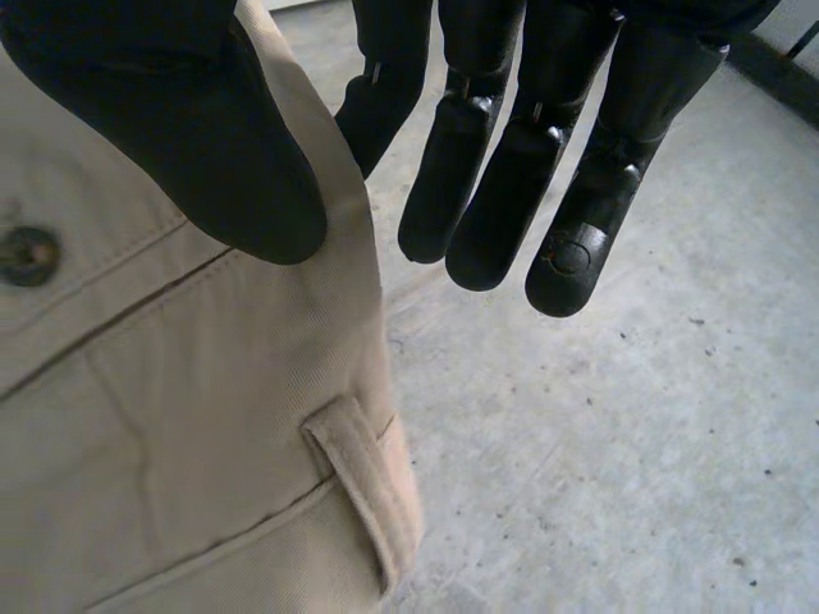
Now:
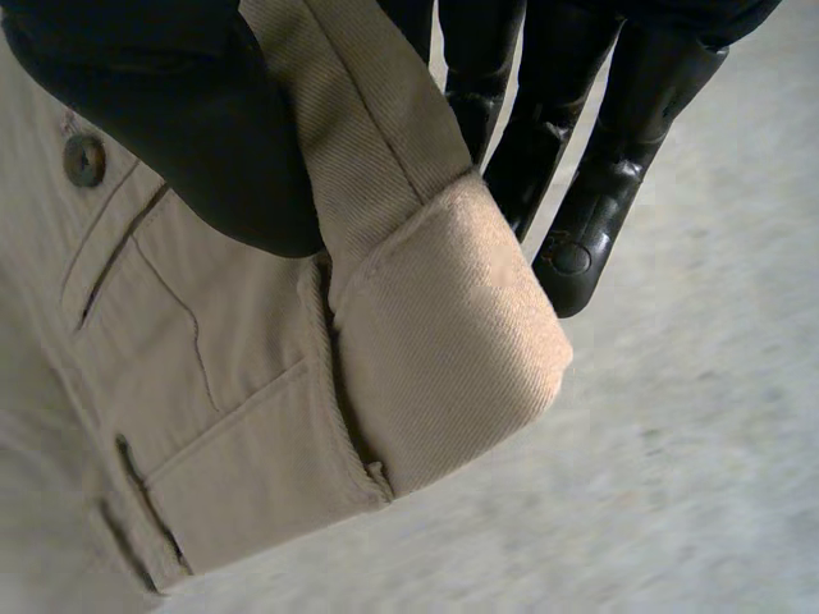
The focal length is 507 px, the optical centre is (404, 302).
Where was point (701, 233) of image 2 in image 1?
[702, 319]
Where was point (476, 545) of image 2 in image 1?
out of view
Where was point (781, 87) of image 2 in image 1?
[714, 169]
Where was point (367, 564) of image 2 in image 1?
out of view
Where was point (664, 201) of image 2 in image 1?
[655, 296]
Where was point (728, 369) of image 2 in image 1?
[789, 456]
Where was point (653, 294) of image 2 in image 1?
[681, 395]
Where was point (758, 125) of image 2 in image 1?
[710, 206]
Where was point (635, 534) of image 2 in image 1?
out of view
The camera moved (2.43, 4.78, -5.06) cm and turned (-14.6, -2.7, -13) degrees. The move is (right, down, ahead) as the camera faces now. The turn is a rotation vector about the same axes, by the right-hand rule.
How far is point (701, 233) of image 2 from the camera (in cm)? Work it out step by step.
In image 1: (702, 319)
Lens distortion: small
Corrected for the turn = (702, 319) rotated by (14.6, 2.7, 13) degrees = (740, 261)
Parallax in x = 740 - 701 = 39 px
Pixels from centre = 740 - 404 = 336 px
Depth = (focal length * move right - pixels from centre * move ahead) / parallax = (507 * 2.43 - 336 * (-5.06)) / 39 = (1232.01 - (-1700.16)) / 39 = 2932.17 / 39 = 75.2 cm
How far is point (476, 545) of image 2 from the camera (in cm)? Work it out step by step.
In image 1: out of view, so can't triangulate
Estimated depth: about 55.8 cm
